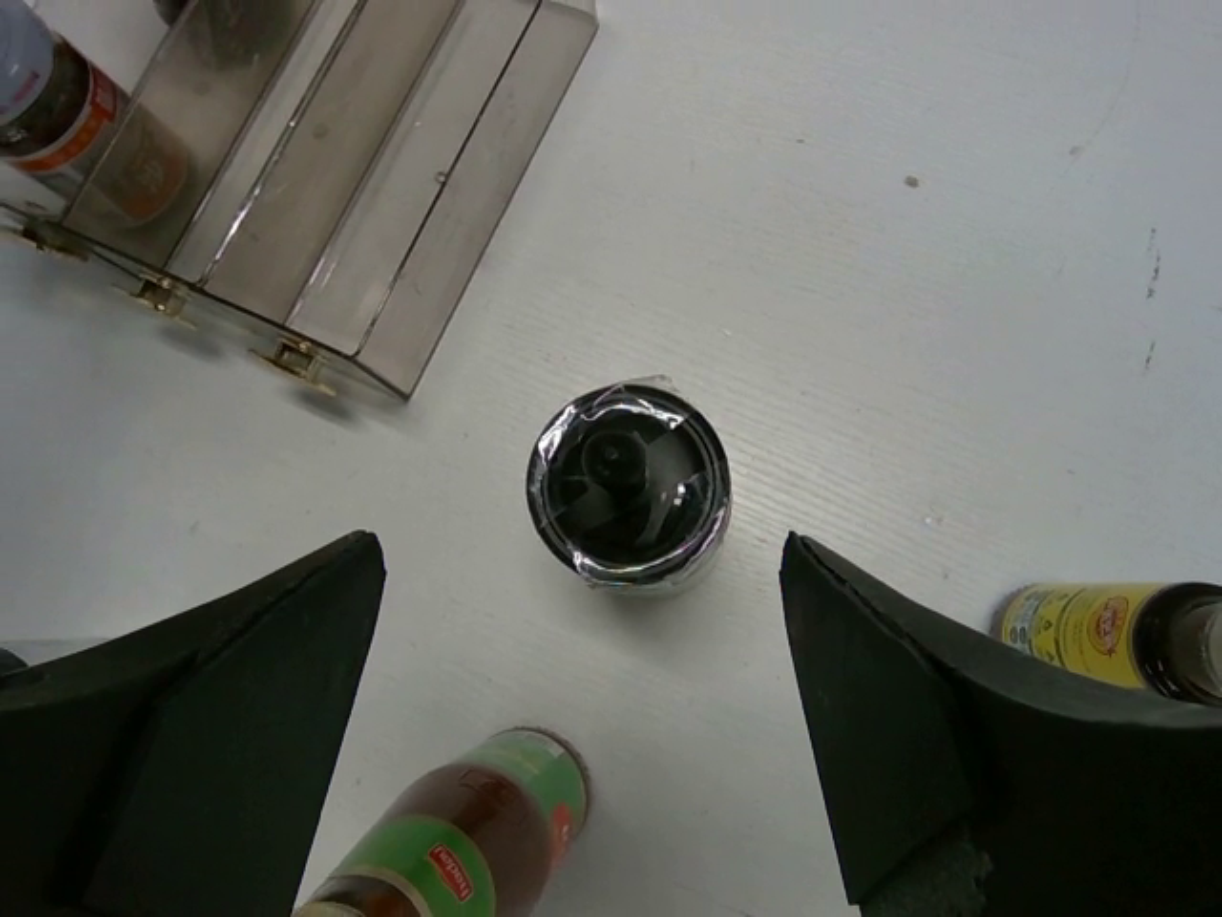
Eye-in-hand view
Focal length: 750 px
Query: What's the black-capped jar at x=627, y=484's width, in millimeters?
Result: Roughly 62mm.
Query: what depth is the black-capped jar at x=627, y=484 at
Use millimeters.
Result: Roughly 195mm.
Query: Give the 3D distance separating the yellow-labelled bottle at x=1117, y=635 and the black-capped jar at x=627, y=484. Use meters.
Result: Roughly 0.150m.
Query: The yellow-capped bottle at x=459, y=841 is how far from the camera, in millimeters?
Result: Roughly 190mm.
